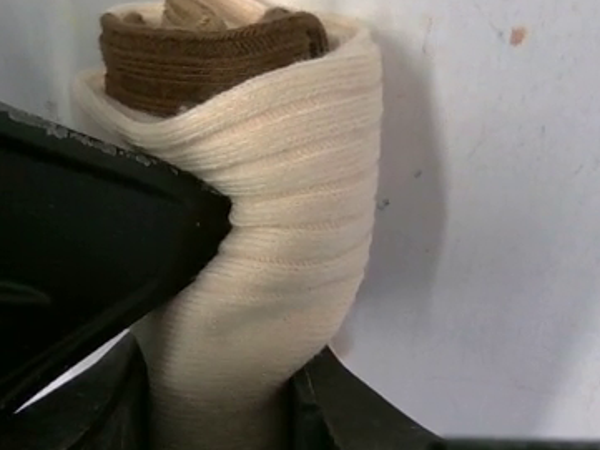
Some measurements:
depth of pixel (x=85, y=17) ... 13.1 cm
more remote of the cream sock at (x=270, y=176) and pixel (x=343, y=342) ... Pixel (x=343, y=342)
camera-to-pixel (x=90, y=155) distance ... 8.2 cm
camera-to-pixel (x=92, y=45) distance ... 13.4 cm
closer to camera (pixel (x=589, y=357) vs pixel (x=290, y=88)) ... Pixel (x=290, y=88)
